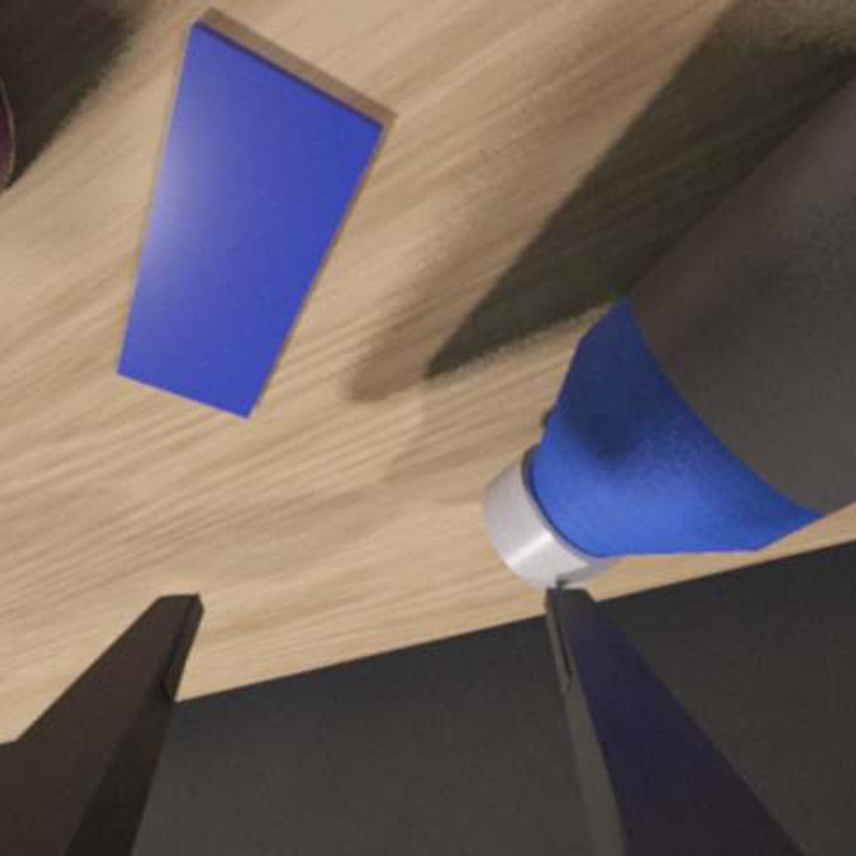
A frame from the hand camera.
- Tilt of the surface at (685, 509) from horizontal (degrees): 22
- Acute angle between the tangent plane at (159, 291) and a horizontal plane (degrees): 0
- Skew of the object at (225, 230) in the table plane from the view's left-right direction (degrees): 61
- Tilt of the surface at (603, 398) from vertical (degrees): 18
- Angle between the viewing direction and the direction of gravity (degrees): 47
